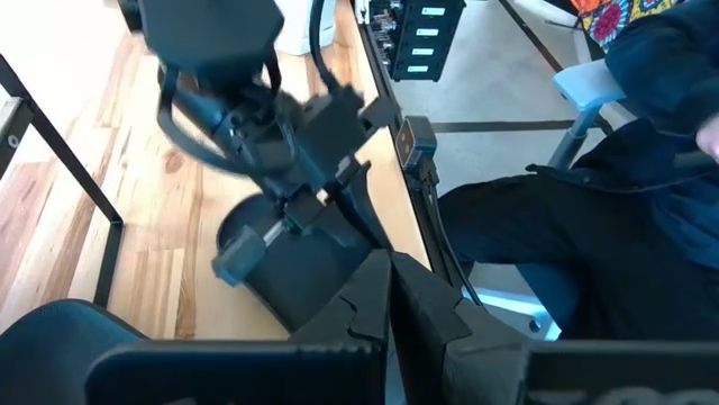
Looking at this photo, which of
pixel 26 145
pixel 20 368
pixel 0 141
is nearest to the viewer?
pixel 0 141

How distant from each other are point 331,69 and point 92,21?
1.193ft

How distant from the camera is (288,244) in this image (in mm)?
342

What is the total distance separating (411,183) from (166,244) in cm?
25.7

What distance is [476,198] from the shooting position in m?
0.62

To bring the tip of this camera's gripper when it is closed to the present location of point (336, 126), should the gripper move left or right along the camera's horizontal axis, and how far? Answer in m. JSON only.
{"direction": "left", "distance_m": 0.025}

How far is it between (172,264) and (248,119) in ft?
0.61

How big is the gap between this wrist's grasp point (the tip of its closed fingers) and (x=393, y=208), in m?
0.28

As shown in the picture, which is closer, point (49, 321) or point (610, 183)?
point (49, 321)

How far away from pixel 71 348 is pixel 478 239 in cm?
53.6

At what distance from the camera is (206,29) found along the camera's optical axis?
0.17 m

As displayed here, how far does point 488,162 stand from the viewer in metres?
1.58

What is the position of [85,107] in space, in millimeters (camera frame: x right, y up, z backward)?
(-329, 118, -428)

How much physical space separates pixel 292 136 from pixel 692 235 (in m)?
0.58

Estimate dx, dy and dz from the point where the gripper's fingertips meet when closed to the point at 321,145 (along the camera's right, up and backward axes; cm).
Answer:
(-3.4, 5.5, -10.9)

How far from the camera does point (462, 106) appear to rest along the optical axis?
5.886 ft

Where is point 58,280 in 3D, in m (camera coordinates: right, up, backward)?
(-0.258, -0.063, -0.305)

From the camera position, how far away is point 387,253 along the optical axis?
0.10 meters

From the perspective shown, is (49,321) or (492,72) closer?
(49,321)

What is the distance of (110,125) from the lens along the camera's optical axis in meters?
0.42

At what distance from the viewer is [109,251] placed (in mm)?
326

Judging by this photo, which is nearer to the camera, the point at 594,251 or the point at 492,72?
the point at 594,251

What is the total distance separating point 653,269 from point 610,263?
5.5 cm

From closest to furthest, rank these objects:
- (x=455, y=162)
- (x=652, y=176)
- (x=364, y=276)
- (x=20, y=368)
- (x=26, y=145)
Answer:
(x=364, y=276) < (x=20, y=368) < (x=26, y=145) < (x=652, y=176) < (x=455, y=162)

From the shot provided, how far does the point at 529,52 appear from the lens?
220.0 centimetres

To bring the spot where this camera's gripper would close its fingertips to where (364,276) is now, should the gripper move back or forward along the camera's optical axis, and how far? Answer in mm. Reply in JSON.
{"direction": "back", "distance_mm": 25}

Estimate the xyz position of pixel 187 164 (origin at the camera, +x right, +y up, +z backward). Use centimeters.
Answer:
(-19.0, 4.5, -39.4)
